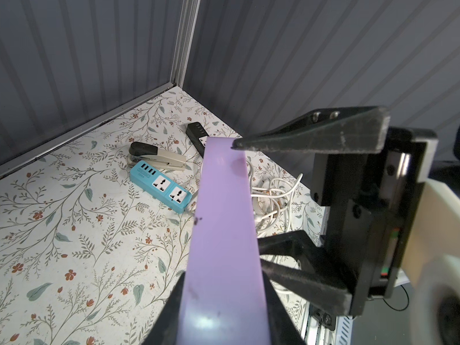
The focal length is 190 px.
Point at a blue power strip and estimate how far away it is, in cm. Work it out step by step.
Position in the image: (145, 176)
Endpoints: (132, 167), (187, 204)
Apparent span = sqrt((187 - 132)**2 + (204 - 167)**2) = 66 px
True span ~ 15.8 cm
Depth = focal length * true span / apparent span = 190 * 15.8 / 66 = 45.5 cm
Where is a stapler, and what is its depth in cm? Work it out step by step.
Position in the image: (159, 158)
Endpoints: (129, 153), (186, 159)
Apparent span = sqrt((186 - 129)**2 + (159 - 153)**2) = 57 px
True span ~ 14.3 cm
Depth = focal length * true span / apparent span = 190 * 14.3 / 57 = 47.7 cm
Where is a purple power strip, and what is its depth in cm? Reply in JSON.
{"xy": [222, 307], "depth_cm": 6.6}
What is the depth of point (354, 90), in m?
0.517
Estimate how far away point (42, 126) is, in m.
0.448
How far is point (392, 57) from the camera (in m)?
0.448
